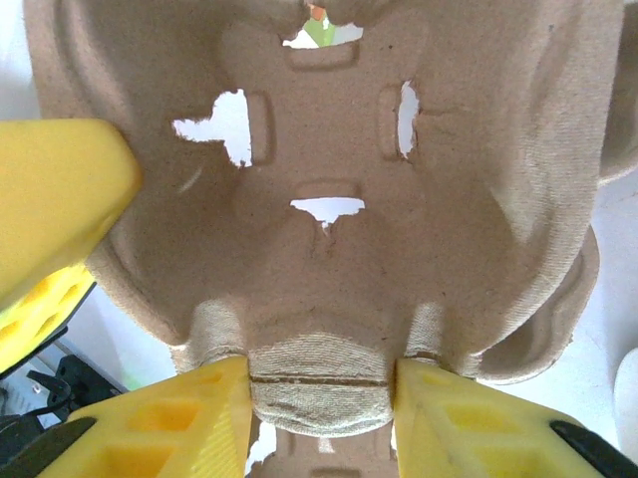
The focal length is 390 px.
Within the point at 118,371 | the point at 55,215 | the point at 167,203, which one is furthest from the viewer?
the point at 118,371

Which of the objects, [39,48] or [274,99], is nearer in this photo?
[39,48]

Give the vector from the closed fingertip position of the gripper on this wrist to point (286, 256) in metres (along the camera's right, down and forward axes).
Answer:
(-0.009, -0.029, 0.006)

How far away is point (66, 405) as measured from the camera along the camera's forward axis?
16.66 inches

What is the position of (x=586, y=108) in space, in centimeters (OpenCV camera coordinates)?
(4.8, -2.4, 7.0)

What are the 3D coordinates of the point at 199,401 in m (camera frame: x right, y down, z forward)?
(-0.021, 0.029, 0.070)

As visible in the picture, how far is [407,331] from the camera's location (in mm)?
84

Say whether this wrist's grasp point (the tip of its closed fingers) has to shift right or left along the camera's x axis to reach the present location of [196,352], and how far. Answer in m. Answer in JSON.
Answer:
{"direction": "left", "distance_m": 0.030}

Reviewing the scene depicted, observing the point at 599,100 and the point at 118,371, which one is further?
the point at 118,371

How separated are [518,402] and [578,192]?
0.132ft

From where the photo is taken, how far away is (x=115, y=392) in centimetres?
41.0

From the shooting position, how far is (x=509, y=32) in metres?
0.076

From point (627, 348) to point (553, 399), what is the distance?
5.6 centimetres

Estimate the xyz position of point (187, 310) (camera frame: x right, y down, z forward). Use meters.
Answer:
(-0.029, 0.016, 0.089)

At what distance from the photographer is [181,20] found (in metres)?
0.086

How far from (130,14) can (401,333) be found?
8.6cm

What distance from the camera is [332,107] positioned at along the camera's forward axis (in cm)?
10.8

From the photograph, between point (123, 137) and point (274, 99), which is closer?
point (123, 137)

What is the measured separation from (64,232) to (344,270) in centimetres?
5.7

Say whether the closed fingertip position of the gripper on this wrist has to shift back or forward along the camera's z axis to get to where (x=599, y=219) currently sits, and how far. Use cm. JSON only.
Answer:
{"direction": "forward", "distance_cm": 15.4}

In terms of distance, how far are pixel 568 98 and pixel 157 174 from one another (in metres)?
0.083

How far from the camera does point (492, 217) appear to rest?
0.282 ft

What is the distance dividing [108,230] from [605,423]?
1.004 feet

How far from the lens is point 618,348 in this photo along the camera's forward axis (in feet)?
0.802

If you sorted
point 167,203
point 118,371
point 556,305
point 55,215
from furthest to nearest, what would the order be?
point 118,371, point 556,305, point 167,203, point 55,215

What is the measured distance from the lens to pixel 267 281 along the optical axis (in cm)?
9.5

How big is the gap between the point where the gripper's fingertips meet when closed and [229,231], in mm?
45
